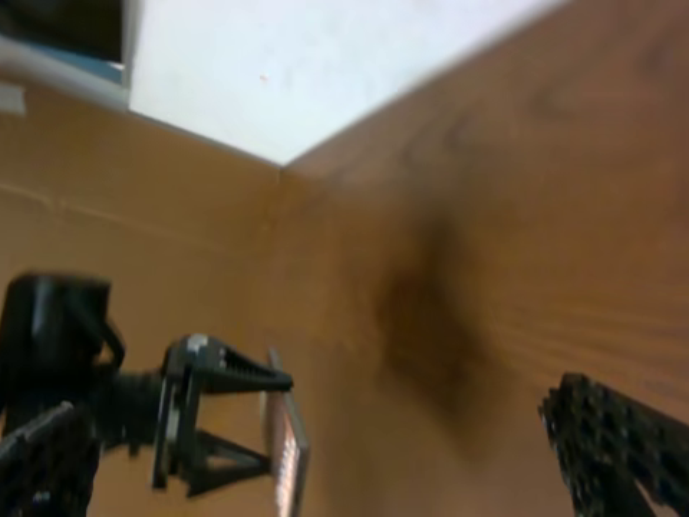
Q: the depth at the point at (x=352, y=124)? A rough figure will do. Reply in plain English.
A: I'd say 75 cm.
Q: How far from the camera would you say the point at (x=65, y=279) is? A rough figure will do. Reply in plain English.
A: I'd say 31 cm.
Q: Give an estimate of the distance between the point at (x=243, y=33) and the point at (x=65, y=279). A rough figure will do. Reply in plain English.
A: 42 cm
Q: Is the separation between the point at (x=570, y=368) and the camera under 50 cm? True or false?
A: true
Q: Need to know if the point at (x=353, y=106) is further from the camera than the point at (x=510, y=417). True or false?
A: true
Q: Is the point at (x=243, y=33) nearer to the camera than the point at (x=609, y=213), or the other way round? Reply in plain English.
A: The point at (x=609, y=213) is in front.
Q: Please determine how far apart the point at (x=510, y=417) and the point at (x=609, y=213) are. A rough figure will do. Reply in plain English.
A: ~16 cm
